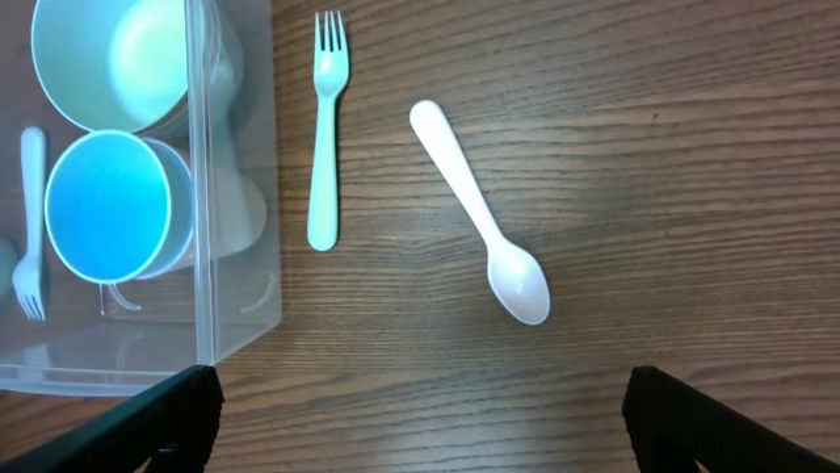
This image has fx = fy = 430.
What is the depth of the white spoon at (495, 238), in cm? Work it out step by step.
Physical span ≈ 15.8 cm
Edge pixels: (427, 100), (537, 322)
Span in pixels = √((537 − 427)² + (322 − 100)²) = 248 px
Distance from the camera = focal length × physical span / span in pixels = 430 × 15.8 / 248 = 27.4 cm
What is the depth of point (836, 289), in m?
0.242
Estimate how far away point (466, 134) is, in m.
0.280
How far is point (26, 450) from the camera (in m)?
0.364
